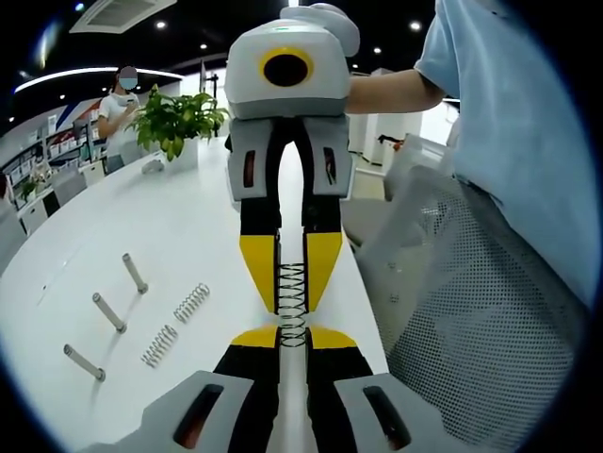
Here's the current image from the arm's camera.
Seen from the camera, the potted plant @ [174, 118] lies at a depth of 50 cm.
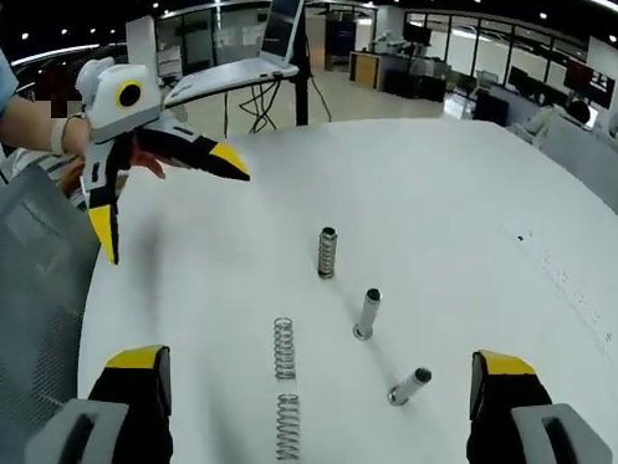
Seen from the camera, the open laptop @ [282, 23] lies at a depth of 43 cm.
